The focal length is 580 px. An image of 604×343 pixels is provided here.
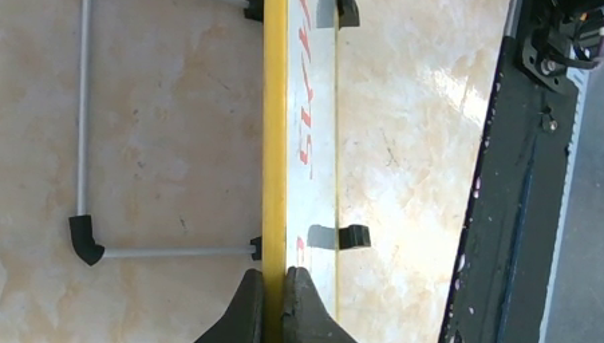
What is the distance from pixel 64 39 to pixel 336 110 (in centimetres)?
16.8

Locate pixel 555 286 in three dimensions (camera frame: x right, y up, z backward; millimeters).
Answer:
(232, -106, -534)

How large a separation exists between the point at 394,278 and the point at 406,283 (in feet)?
0.041

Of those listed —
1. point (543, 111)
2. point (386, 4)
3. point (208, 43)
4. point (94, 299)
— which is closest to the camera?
point (94, 299)

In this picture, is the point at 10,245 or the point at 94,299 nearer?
the point at 10,245

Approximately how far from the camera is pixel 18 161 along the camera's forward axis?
27.2 cm

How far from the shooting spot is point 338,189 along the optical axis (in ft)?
1.293

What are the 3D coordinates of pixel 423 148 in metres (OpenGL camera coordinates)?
(0.092, 0.017, -0.448)

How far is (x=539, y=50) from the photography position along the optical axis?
0.544 m

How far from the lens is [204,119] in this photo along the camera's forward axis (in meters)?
0.336

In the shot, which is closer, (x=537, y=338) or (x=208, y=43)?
(x=208, y=43)

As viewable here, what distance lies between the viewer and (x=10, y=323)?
0.858ft

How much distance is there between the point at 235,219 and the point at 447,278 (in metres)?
0.198

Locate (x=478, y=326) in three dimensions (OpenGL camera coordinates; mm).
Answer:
(142, -125, -465)

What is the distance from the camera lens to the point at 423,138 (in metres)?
0.449

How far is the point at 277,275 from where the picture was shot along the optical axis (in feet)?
0.431

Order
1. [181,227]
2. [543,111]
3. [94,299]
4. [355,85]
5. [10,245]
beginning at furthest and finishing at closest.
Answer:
[543,111]
[355,85]
[181,227]
[94,299]
[10,245]

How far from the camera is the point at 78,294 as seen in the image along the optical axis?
0.282 metres

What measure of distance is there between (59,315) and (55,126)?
9.3cm

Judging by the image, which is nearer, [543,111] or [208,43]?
[208,43]

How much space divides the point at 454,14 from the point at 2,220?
0.376m

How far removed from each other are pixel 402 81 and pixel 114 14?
21.9 cm

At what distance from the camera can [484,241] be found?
48.0 cm
